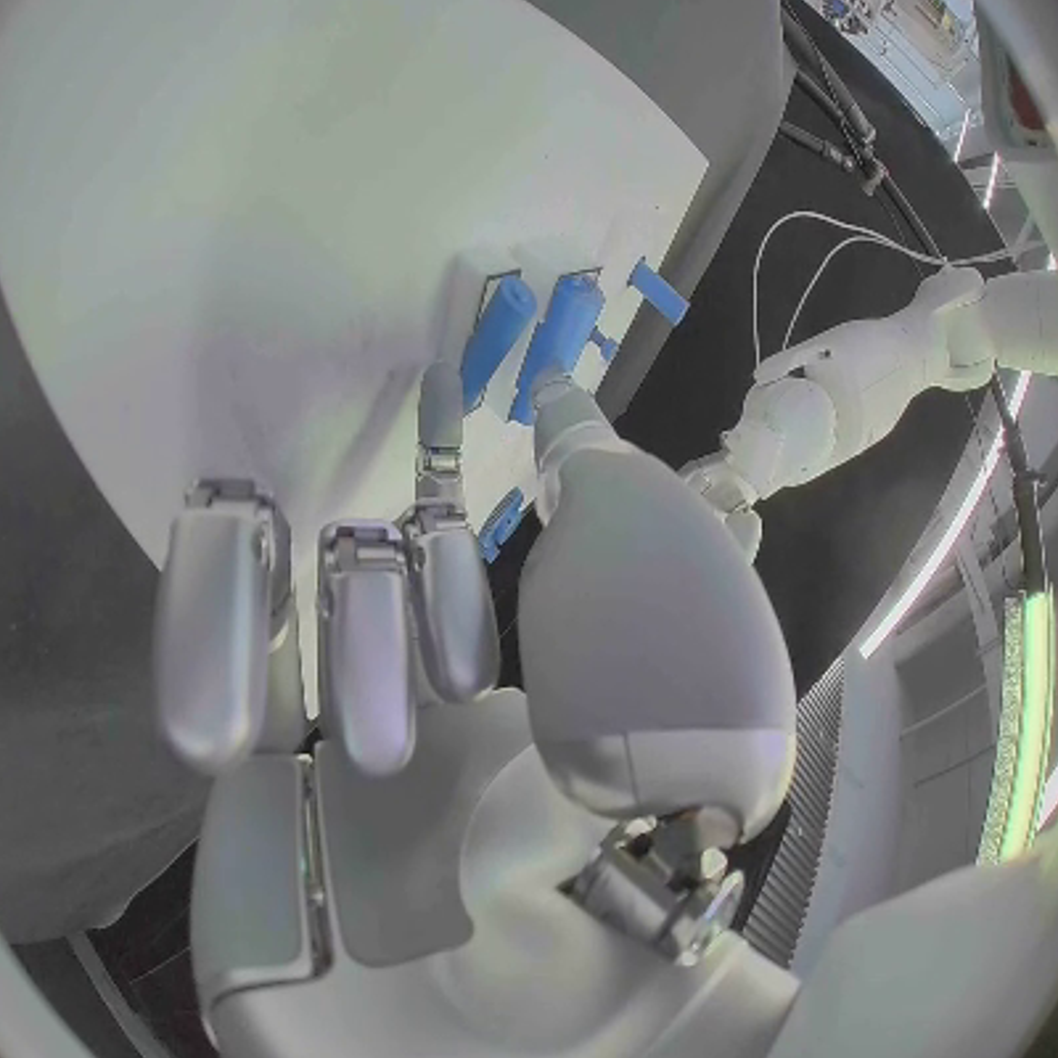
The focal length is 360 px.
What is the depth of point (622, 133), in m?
0.121
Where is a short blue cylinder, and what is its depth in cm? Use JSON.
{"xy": [575, 308], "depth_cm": 12.8}
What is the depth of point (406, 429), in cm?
14.2
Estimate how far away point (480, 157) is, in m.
0.084
